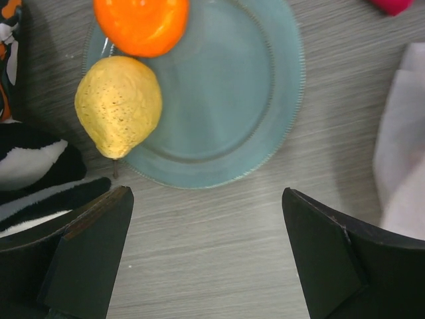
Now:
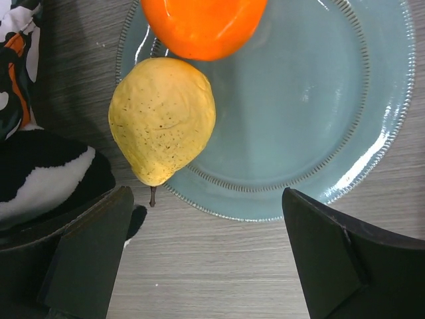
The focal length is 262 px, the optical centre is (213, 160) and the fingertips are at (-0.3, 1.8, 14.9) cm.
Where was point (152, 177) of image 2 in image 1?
[112, 149]
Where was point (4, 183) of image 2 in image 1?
out of view
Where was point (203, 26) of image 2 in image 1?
[141, 29]
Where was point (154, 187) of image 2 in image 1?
[115, 160]
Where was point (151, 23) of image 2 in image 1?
[102, 29]
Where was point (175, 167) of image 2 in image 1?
[130, 140]
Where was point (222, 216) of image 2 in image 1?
[179, 188]
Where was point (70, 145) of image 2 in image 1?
[45, 136]
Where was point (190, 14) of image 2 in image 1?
[131, 20]
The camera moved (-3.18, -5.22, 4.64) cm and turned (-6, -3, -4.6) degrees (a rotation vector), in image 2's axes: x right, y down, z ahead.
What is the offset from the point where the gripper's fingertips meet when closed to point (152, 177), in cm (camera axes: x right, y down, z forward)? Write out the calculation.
Match in image 1: (112, 149)
Lens distortion: small
Corrected for the turn = (112, 149) rotated by (6, 3, 4.6) degrees = (129, 114)
Parallax in y = 114 − 177 = -63 px
Pixels from centre = 114 − 160 = -46 px
Depth = (focal length × move down − pixels from centre × move ahead) / parallax = (262 × (-5.22) − (-46) × 4.64) / (-63) = (-1367.64 − (-213.44)) / (-63) = -1154.2 / (-63) = 18.3 cm
Right of the camera = (x − centre x) × depth / focal length = (152 − 213) × 18.3 / 262 = -4.3 cm
Down from the camera = (y − centre y) × depth / focal length = (177 − 160) × 18.3 / 262 = 1.2 cm
Offset = (right, down, depth) − fingertips = (-4.3, 1.2, 18.3) − (-0.3, 1.8, 14.9) = (-4.0, -0.6, 3.4) cm
Between the fingers? no
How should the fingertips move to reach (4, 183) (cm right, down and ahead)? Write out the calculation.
Match in image 1: out of view, so can't triangulate
Depth by eye ≈ 15.6 cm
Right of the camera ≈ -12.6 cm
Down from the camera ≈ 1.4 cm
Offset = (right, down, depth) − fingertips = (-12.6, 1.4, 15.6) − (-0.3, 1.8, 14.9) = (-12.3, -0.4, 0.7) cm
Between the fingers? no
